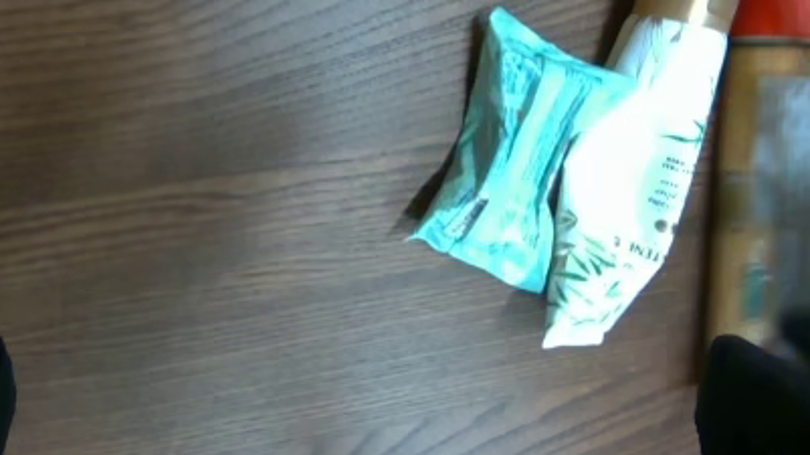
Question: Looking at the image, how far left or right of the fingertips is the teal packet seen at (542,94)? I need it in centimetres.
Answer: 9.7 cm right.

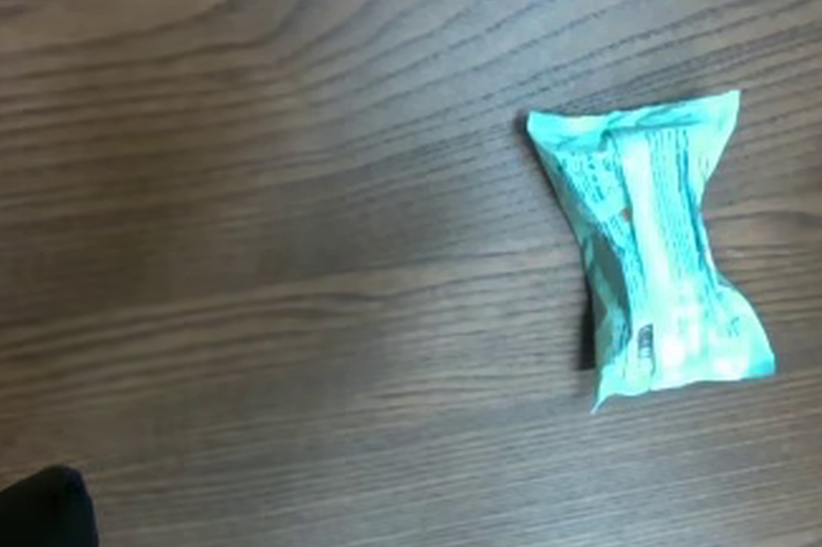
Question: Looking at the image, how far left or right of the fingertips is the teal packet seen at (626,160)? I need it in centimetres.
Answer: 4.8 cm right.

